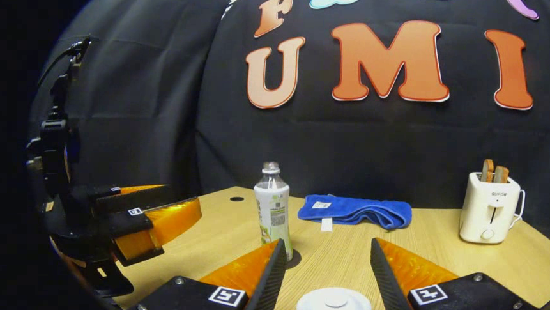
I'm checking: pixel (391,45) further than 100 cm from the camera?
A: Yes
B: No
B
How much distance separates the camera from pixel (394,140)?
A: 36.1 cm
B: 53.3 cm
B
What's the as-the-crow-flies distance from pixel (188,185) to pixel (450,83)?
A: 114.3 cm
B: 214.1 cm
A
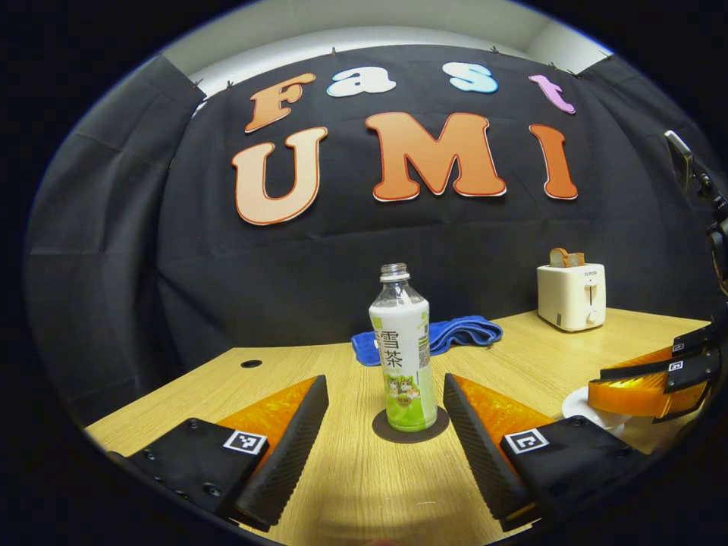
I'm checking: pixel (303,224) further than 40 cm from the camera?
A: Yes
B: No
A
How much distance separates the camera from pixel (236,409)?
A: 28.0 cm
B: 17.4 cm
A
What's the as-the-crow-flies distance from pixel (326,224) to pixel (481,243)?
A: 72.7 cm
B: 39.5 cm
B
